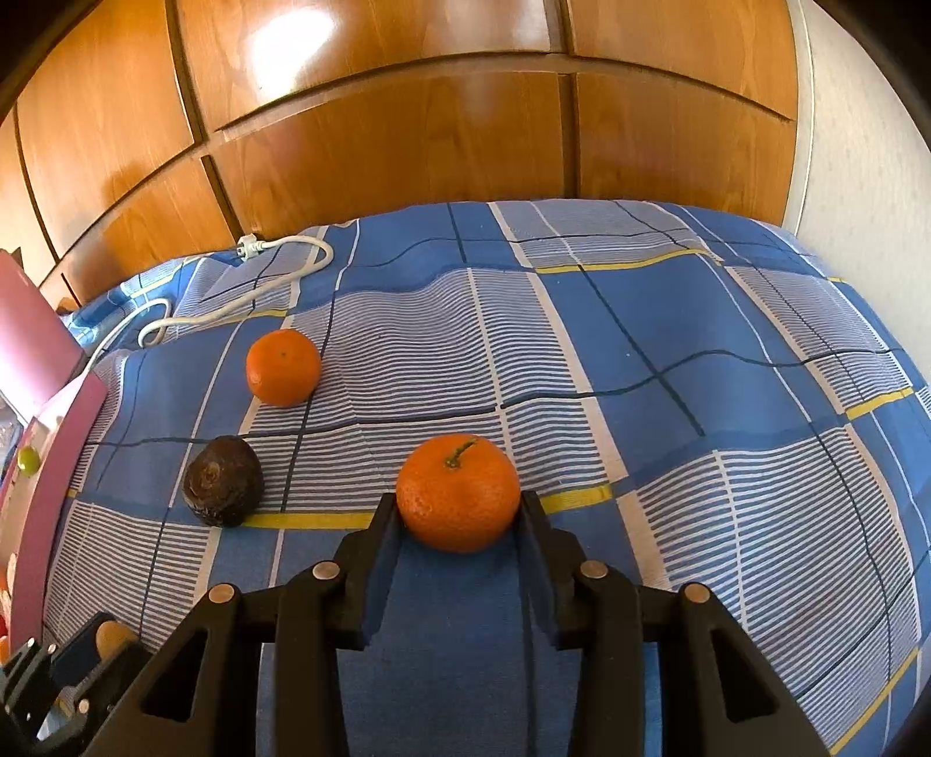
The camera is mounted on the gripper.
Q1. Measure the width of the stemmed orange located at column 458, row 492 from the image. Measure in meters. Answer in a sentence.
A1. The stemmed orange located at column 458, row 492 measures 0.036 m across.

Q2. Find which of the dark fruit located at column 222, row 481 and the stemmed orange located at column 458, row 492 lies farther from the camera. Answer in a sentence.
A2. Between the stemmed orange located at column 458, row 492 and the dark fruit located at column 222, row 481, the one that lies farther from the camera is the dark fruit.

